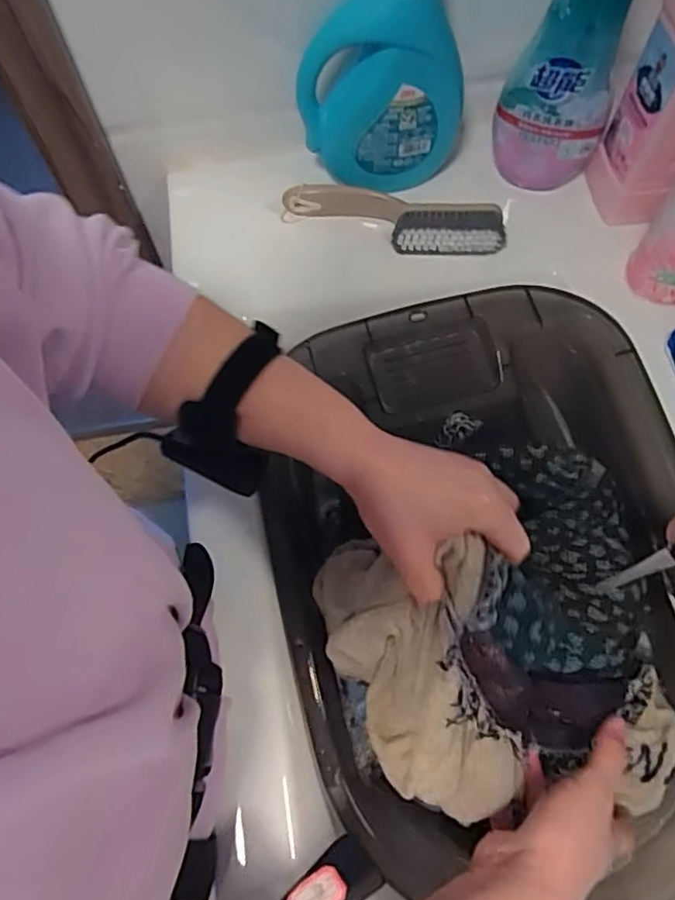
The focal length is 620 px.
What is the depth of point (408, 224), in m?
0.580
